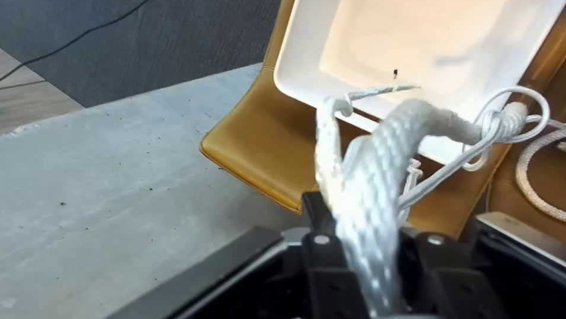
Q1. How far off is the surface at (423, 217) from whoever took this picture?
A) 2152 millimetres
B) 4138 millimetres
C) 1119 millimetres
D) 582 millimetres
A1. D) 582 millimetres

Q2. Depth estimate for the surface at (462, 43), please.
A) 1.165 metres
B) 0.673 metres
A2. B) 0.673 metres

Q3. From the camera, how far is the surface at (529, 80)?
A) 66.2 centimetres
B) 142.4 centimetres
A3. A) 66.2 centimetres

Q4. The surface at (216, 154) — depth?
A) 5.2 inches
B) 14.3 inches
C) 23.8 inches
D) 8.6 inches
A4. C) 23.8 inches

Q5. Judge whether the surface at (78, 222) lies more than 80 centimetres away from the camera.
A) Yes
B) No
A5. B) No

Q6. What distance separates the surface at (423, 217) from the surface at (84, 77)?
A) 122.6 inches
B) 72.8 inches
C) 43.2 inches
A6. B) 72.8 inches

